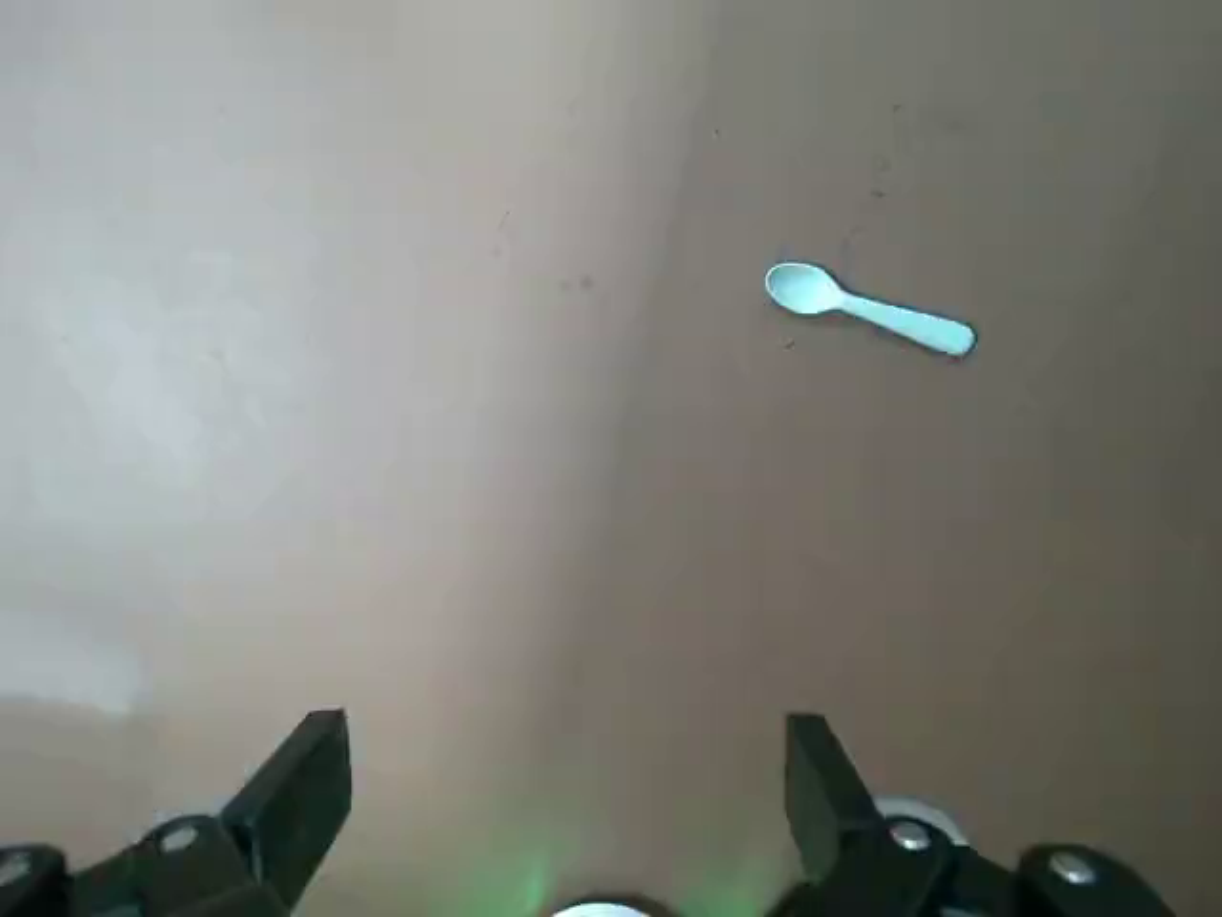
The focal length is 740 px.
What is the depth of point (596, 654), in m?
0.594
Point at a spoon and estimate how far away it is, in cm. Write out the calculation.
Pixel: (869, 312)
Edges: (764, 278), (975, 334)
Apparent size = sqrt((975 - 764)**2 + (334 - 278)**2) = 218 px
Actual size ~ 15.7 cm
Depth = focal length * actual size / apparent size = 740 * 15.7 / 218 = 53.3 cm
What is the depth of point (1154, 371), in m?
0.530
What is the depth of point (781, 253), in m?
0.520
